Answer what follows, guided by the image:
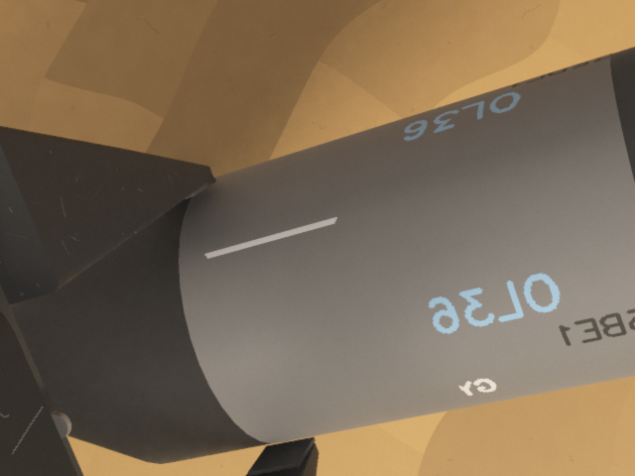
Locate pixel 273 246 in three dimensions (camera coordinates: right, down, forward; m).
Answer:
(-0.011, 0.002, 0.237)

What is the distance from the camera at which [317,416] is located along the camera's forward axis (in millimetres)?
249

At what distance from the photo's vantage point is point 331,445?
357 mm

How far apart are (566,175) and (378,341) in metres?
0.057

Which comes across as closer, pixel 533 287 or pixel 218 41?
pixel 533 287

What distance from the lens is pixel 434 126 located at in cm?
23.5

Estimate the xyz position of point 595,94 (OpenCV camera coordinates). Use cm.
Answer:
(6.0, -3.1, 21.6)

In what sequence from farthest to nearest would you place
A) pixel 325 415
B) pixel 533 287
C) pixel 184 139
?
pixel 184 139, pixel 325 415, pixel 533 287

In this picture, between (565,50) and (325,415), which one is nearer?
(325,415)

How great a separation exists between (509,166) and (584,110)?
0.020 m

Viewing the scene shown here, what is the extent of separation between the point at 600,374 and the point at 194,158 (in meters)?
0.187

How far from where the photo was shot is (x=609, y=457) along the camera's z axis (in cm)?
35.7

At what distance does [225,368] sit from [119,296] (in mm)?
34

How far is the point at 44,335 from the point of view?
0.268 m

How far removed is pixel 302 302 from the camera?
233mm

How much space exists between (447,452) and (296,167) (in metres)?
0.152

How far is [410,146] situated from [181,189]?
2.18 inches

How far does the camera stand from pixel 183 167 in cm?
24.2

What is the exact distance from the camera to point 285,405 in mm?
246

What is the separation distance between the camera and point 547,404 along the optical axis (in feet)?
1.175

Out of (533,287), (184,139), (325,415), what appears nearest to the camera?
(533,287)

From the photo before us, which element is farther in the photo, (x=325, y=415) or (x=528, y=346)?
(x=325, y=415)

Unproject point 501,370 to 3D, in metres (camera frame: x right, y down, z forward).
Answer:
(0.042, 0.030, 0.227)
